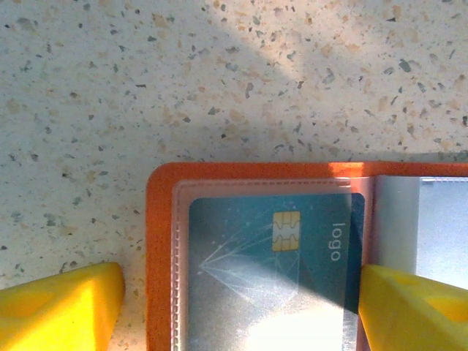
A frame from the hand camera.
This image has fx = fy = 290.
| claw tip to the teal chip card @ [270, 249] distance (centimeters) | 2.0 |
